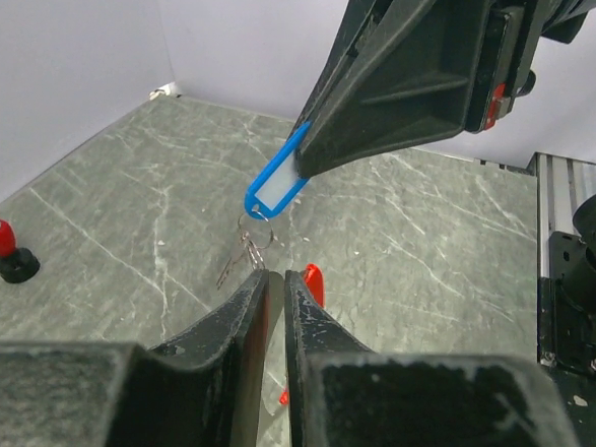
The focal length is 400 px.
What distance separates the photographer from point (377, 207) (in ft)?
1.84

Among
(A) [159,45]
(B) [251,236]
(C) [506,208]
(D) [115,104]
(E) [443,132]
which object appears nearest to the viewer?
(E) [443,132]

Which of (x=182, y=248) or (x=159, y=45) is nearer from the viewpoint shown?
(x=182, y=248)

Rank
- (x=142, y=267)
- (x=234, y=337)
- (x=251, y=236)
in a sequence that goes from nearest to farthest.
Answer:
(x=234, y=337)
(x=142, y=267)
(x=251, y=236)

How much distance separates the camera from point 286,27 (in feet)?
2.23

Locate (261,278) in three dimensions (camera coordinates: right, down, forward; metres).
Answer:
(-0.012, 0.018, 0.130)

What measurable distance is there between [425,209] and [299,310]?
494 millimetres

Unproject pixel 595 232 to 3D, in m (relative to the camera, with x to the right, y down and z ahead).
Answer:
(0.280, 0.008, 0.374)

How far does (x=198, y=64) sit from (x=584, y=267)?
0.73 meters

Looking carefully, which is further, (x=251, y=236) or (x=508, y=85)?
(x=251, y=236)

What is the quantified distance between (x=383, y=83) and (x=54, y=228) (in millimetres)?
523

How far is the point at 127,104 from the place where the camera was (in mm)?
763

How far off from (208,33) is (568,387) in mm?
761

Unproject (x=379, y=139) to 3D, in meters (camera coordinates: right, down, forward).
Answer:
(0.035, -0.036, 0.174)

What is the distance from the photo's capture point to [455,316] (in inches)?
17.15

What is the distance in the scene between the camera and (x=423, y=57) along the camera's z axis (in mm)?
164

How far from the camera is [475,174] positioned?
0.62 meters

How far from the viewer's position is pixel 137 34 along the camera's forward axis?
731mm

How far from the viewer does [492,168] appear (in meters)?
0.63

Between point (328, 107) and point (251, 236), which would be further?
point (251, 236)

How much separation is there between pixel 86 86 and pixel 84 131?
0.08 meters

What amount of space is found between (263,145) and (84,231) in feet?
1.00

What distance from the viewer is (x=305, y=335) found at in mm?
86
